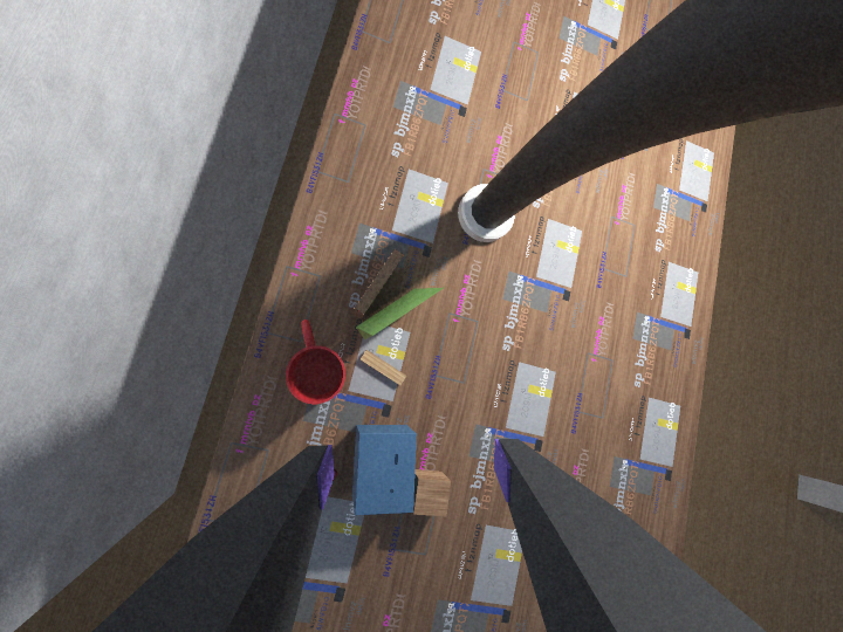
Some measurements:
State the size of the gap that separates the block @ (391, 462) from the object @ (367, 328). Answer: Around 12.0 cm
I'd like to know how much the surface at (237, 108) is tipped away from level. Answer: Around 90°
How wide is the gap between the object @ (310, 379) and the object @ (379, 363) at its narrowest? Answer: Around 2.5 cm
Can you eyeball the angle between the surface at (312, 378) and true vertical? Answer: Around 90°
